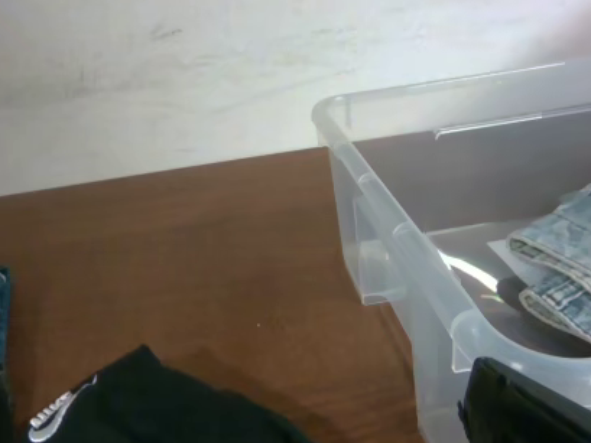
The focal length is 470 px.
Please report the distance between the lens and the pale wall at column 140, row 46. 0.544 metres.
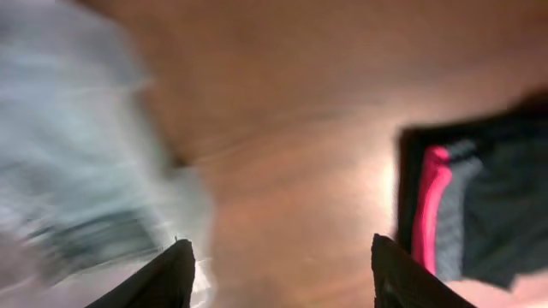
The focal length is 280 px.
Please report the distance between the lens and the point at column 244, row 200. 0.345 metres.
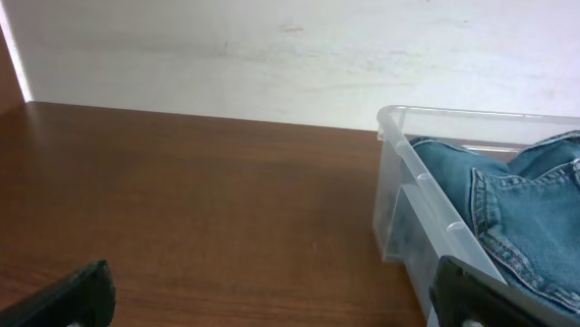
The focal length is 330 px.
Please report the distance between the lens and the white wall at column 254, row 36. 0.557 metres.
